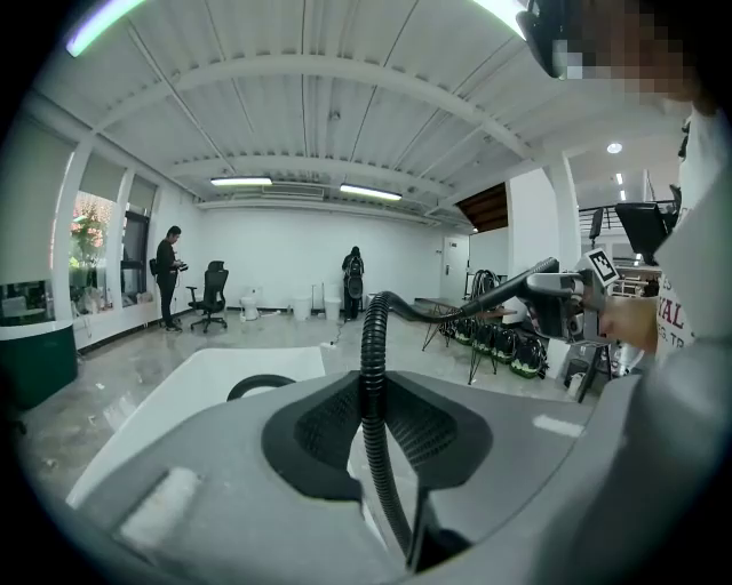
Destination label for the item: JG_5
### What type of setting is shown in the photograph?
A large indoor workspace

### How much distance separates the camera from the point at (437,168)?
2.46 meters

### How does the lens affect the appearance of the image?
The lens produces strong fisheye distortion, with dark, rounded corners around the view.

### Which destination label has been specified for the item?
The specified destination label is JG_5.

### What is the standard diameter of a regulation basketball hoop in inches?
18 inches

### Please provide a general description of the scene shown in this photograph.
The photograph shows a spacious indoor room with white walls, seen through a wide-angle lens with dark, rounded edges. Two people in dark clothing stand toward the back, near a wheeled chair and several white containers, while another person is partly visible at the right. A grey object with a black ribbed hose occupies the foreground.

